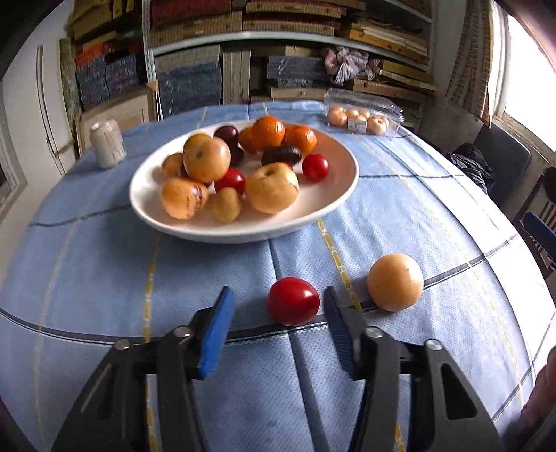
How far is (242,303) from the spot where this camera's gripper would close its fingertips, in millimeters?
33

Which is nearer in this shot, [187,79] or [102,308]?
[102,308]

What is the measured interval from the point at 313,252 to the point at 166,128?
0.464 metres

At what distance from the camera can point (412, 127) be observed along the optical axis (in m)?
1.249

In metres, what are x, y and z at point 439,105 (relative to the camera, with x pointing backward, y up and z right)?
(-1.009, 0.965, 1.172)

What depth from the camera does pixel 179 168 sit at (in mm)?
197

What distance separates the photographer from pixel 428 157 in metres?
0.339

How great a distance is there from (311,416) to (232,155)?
0.871ft

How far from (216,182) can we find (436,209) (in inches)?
10.63

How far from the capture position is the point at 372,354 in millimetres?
65

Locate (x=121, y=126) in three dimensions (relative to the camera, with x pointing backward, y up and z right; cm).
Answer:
(-88.5, 65.3, -93.7)

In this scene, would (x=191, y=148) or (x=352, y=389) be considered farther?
(x=191, y=148)

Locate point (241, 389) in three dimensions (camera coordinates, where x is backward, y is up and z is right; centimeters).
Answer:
(-10.5, -9.3, -2.3)

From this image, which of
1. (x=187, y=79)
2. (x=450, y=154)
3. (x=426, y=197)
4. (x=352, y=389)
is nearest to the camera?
(x=352, y=389)

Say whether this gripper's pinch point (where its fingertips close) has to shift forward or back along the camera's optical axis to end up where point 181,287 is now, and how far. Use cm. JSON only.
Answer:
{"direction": "forward", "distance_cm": 2.1}

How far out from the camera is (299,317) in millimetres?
120

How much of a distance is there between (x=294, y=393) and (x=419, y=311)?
0.376 feet

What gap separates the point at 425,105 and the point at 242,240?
182.7 cm

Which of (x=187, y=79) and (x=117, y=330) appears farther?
(x=187, y=79)

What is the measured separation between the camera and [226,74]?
0.963m

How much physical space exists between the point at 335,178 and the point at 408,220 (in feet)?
0.316

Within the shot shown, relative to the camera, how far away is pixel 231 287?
0.505 ft

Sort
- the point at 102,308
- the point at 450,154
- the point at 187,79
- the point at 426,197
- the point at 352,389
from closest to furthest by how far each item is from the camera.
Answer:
the point at 352,389, the point at 102,308, the point at 426,197, the point at 450,154, the point at 187,79

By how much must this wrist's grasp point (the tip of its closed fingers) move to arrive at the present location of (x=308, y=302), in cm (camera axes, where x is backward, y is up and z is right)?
(1.0, -0.4, 1.7)

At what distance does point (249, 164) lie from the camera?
0.258 m

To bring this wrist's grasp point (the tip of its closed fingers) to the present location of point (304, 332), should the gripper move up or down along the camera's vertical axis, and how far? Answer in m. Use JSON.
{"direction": "down", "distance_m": 0.028}

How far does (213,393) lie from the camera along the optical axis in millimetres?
102
